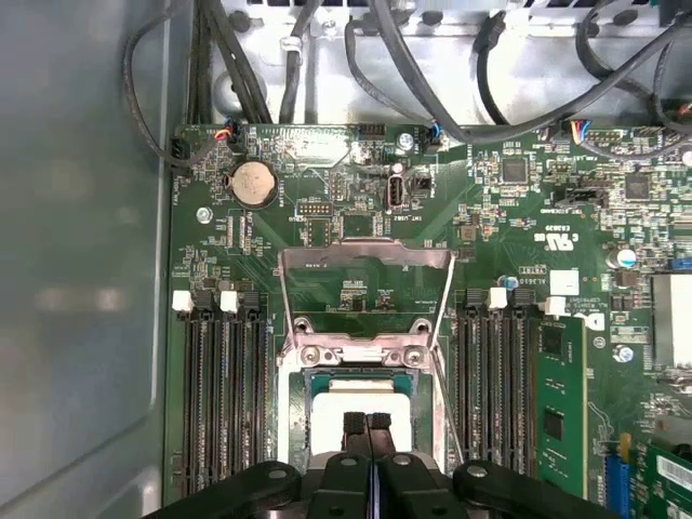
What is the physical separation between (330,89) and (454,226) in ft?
0.311

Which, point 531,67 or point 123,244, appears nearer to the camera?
point 123,244

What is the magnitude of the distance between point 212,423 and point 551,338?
15.4cm

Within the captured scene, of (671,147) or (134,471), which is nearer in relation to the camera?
(134,471)

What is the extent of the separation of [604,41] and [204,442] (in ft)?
0.924

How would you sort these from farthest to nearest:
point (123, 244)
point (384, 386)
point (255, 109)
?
point (255, 109), point (384, 386), point (123, 244)

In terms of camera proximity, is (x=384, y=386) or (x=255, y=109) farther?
(x=255, y=109)

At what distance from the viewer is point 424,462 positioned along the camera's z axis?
0.111m

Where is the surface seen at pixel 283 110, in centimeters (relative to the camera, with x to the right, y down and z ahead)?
(-3.0, -7.7, 21.5)

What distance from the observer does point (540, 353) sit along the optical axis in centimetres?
18.7

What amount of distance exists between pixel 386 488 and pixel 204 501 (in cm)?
4.2

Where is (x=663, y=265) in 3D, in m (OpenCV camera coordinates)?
(0.149, 0.001, 0.198)

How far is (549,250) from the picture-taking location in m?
0.199

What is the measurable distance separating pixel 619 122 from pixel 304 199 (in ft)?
0.531

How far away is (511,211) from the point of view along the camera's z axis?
0.201 meters

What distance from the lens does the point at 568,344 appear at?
0.170 meters

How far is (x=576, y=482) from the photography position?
0.164m

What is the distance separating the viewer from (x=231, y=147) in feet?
0.649

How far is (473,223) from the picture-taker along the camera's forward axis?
20.0 centimetres

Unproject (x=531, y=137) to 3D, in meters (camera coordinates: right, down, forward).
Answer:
(0.089, -0.060, 0.203)

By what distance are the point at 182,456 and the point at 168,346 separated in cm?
5.0

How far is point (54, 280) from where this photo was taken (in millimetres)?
125

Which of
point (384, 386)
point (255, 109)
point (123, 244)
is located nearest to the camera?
point (123, 244)
